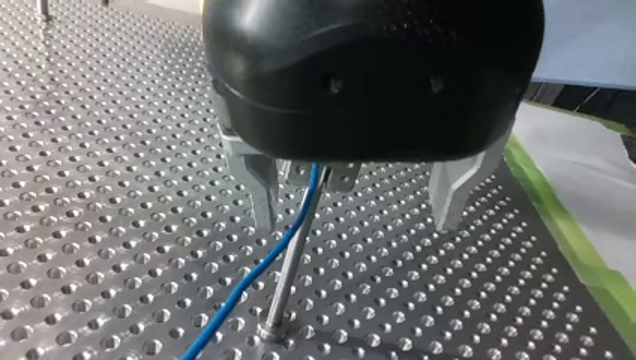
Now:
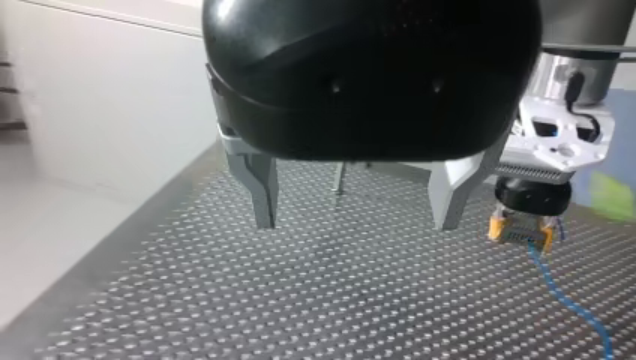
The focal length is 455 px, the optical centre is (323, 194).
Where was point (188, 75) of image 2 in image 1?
out of view
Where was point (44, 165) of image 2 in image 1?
out of view
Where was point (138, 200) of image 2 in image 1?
out of view
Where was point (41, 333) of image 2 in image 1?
out of view
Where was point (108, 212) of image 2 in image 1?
out of view
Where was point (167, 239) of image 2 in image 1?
out of view
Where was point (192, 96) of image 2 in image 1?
out of view
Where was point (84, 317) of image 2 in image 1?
out of view
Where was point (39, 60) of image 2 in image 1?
out of view
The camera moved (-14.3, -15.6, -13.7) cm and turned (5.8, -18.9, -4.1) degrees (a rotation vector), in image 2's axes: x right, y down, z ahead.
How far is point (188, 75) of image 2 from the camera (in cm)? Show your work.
Match in image 1: out of view, so can't triangulate
Estimated depth ≈ 144.2 cm
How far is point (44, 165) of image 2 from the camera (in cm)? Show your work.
Match in image 1: out of view, so can't triangulate
Estimated depth ≈ 178.2 cm
